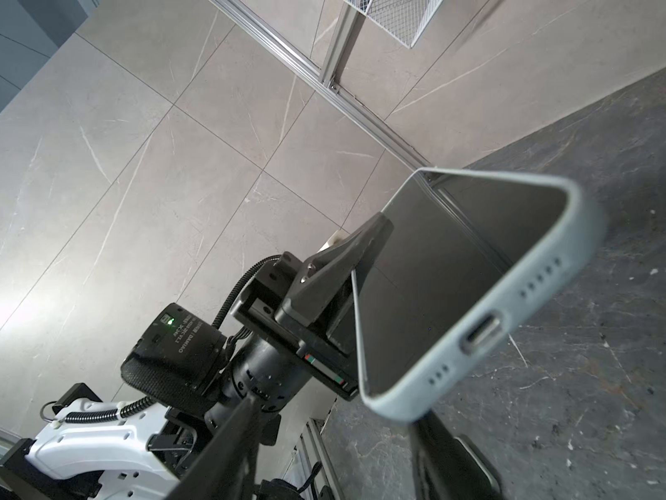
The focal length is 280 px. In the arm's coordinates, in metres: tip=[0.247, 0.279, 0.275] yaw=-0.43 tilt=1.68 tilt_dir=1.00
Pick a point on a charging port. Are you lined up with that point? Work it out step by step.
Charging port: pixel (488, 327)
Spot straight below the gripper: below the picture
Error right in the picture ≈ 0.055 m
Error up in the picture ≈ -0.022 m (measured parallel to the ground, though from here the point appears above the landing spot)
Picture right, in the arm's axes = (cos(yaw), sin(yaw)) = (cos(-0.43), sin(-0.43)) = (0.909, -0.417)
Picture up, in the arm's axes = (-sin(yaw), cos(yaw)) = (0.417, 0.909)
Move = error right · picture right + error up · picture up = 0.055 · (0.909, -0.417) + (-0.022) · (0.417, 0.909) = (0.041, -0.043) m
Target = tip + move = (0.247, 0.279) + (0.041, -0.043) = (0.288, 0.236) m
Distance to move = √(0.041² + (-0.043)²) = 0.059 m
Lined up (within 0.02 m)? 0.059 ≥ 0.02, so no
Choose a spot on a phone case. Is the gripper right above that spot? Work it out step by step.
Phone case: pixel (563, 251)
Spot straight below the gripper: below the picture
Error right in the picture ≈ 0.076 m
Error up in the picture ≈ -0.024 m (measured parallel to the ground, though from here the point appears above the landing spot)
Picture right, in the arm's axes = (cos(yaw), sin(yaw)) = (cos(-0.43), sin(-0.43)) = (0.909, -0.417)
Picture up, in the arm's axes = (-sin(yaw), cos(yaw)) = (0.417, 0.909)
Move = error right · picture right + error up · picture up = 0.076 · (0.909, -0.417) + (-0.024) · (0.417, 0.909) = (0.059, -0.054) m
Target = tip + move = (0.247, 0.279) + (0.059, -0.054) = (0.306, 0.225) m
Distance to move = √(0.059² + (-0.054)²) = 0.080 m
Lined up (within 0.02 m)? 0.080 ≥ 0.02, so no
